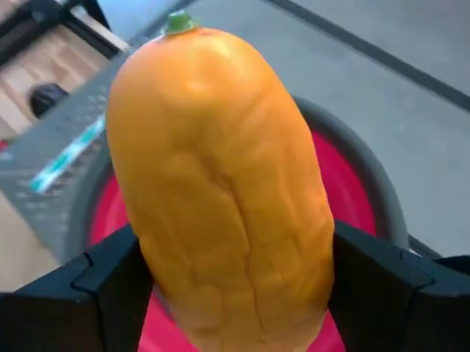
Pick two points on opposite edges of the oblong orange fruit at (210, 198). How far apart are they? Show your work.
Actual size ≈ 4.8 cm
Opposite edges: (129, 220), (319, 170)
Apparent size = √((319 - 129)² + (220 - 170)²) = 196 px
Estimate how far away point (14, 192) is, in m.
0.297
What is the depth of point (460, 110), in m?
1.368
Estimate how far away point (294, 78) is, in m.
1.505
